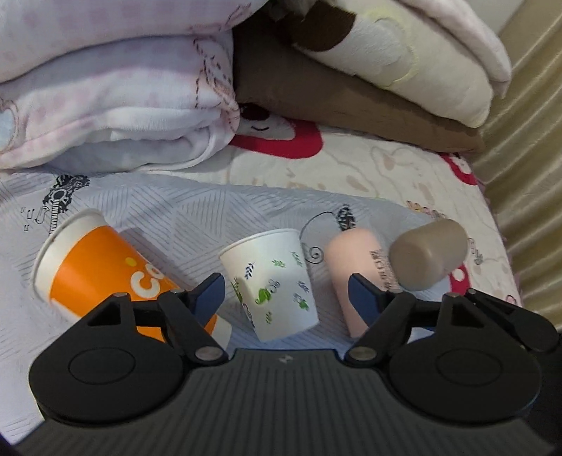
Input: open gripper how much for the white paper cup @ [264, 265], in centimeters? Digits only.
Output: 5.9
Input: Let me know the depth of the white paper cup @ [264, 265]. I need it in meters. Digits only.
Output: 0.190
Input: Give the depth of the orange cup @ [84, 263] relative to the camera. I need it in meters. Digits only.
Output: 0.124
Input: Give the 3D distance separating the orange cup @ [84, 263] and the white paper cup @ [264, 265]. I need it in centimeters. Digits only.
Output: 12.6
